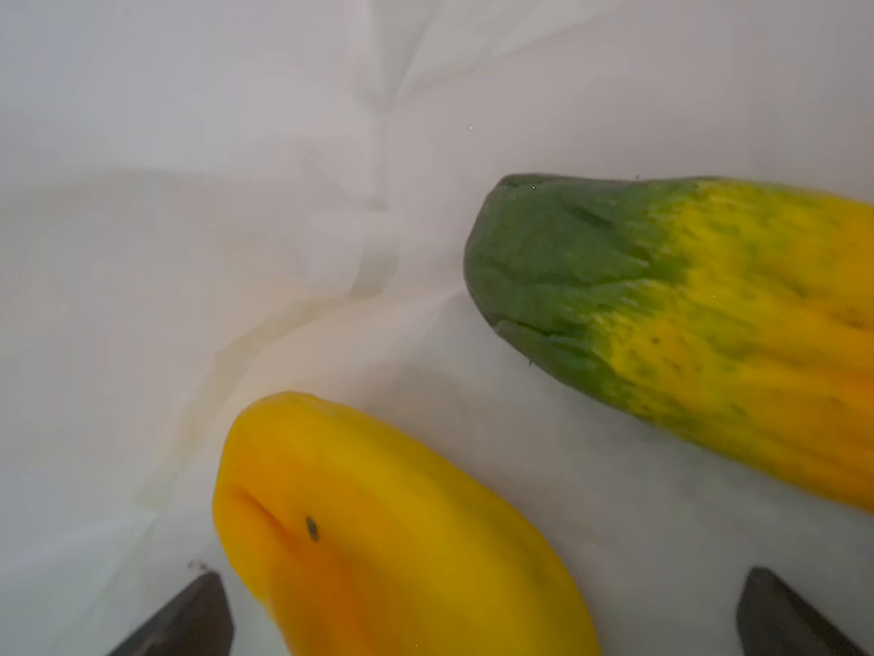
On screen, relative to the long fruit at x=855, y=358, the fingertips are lower.
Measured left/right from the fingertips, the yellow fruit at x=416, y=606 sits 1.1 cm left.
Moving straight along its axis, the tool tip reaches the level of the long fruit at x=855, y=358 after 0.9 cm.
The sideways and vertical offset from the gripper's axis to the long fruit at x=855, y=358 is 6.2 cm right and 4.3 cm up.
